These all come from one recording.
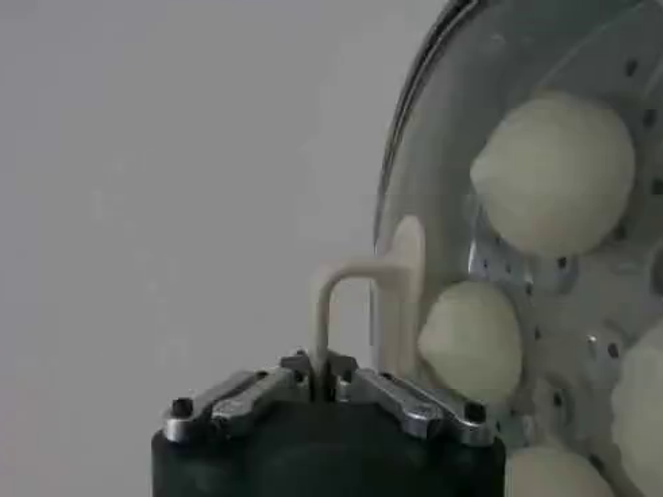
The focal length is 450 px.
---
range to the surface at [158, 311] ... 50.0 cm.
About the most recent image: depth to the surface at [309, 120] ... 49.8 cm.
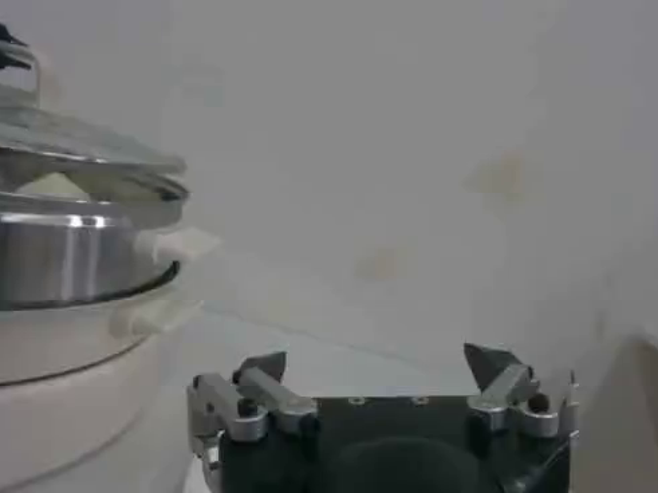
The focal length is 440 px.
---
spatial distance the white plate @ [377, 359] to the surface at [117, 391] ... 41.5 cm.
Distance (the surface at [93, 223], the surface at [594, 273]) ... 69.0 cm.
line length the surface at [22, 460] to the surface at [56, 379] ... 6.3 cm.
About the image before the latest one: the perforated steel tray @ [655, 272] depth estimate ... 19.0 cm.
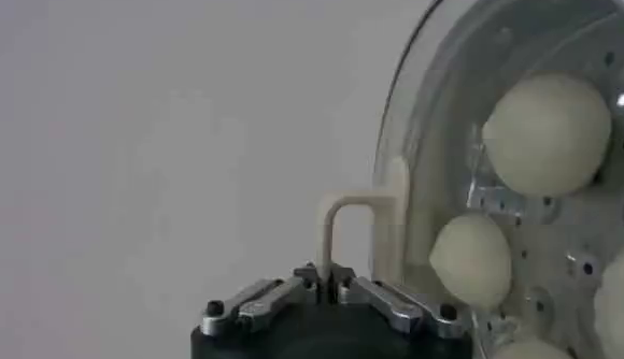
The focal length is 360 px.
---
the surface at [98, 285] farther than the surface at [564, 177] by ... 32.1 cm.
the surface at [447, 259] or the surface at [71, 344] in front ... The surface at [447, 259].
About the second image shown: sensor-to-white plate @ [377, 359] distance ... 69.2 cm.
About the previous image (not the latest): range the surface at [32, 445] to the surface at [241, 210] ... 44.4 cm.
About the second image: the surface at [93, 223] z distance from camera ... 30.7 cm.
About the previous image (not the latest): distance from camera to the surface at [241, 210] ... 71.3 cm.
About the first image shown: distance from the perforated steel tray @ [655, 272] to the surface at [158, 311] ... 45.7 cm.
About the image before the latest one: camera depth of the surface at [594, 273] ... 66.9 cm.
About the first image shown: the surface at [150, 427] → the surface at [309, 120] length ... 40.4 cm.
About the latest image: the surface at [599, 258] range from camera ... 20.5 cm.
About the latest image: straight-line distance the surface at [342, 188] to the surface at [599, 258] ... 34.9 cm.
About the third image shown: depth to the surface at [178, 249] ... 52.8 cm.
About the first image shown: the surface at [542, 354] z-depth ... 25.4 cm.
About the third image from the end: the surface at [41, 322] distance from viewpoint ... 48.3 cm.
